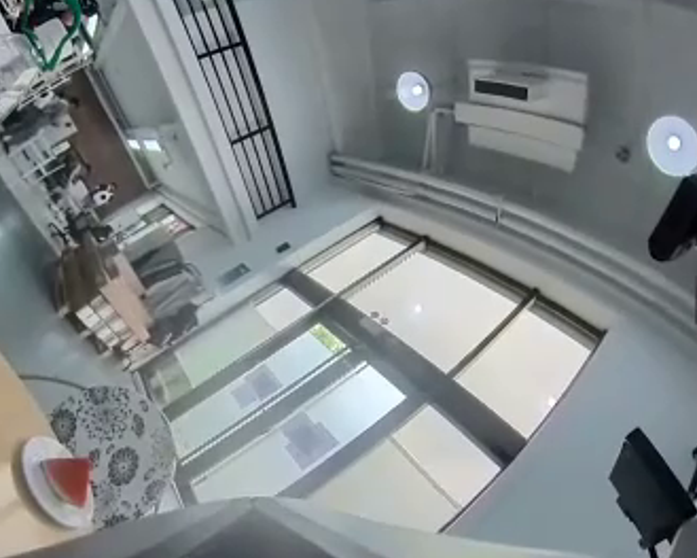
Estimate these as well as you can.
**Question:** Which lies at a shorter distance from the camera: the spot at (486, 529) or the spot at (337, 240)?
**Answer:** The spot at (486, 529)

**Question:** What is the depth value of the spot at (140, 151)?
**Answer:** 501 centimeters

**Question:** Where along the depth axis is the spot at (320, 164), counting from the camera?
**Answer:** 529 centimeters

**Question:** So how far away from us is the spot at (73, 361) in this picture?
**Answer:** 184 centimeters

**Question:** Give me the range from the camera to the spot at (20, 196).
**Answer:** 273 centimeters

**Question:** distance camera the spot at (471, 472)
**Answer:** 233 centimeters

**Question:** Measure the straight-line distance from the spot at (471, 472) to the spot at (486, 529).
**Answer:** 59 centimeters

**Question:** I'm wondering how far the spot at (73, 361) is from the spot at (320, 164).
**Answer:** 458 centimeters

